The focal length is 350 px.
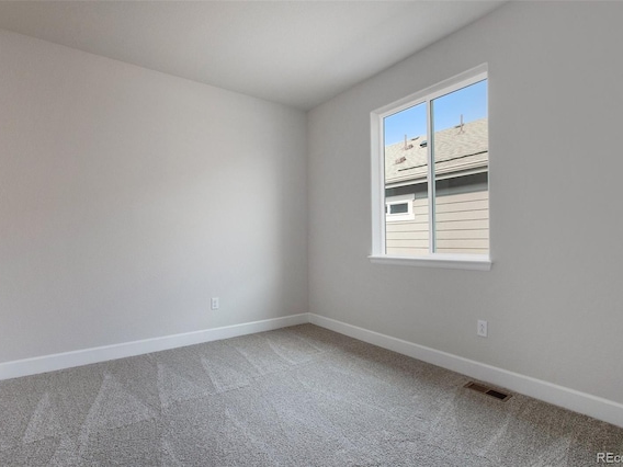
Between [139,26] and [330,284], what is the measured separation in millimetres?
2929

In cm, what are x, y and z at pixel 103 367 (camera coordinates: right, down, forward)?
(-166, 107, 279)

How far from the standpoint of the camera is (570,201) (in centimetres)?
201

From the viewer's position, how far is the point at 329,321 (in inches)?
155

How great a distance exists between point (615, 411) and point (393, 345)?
62.2 inches

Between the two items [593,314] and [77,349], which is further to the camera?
[77,349]

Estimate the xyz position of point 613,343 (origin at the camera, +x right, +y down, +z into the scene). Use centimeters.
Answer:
(164, 60, 185)

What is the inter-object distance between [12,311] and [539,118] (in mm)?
3924

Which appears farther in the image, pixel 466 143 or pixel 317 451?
pixel 466 143

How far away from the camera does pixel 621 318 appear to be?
5.97 feet

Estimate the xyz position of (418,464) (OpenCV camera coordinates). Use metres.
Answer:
(0.49, 1.05, 1.57)

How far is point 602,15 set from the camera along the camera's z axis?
187 centimetres

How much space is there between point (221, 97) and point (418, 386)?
327 cm

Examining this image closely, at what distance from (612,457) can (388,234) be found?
2.21 m

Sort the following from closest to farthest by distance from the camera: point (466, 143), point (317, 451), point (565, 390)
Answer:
1. point (317, 451)
2. point (565, 390)
3. point (466, 143)

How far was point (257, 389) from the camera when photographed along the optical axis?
7.78 ft

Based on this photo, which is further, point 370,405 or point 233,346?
point 233,346

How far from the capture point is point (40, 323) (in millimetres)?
2722

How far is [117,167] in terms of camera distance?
10.1 ft

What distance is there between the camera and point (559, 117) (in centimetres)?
206

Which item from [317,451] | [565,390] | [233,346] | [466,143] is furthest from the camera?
[233,346]

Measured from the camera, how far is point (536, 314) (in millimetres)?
2164

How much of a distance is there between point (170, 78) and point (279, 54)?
1.15 m
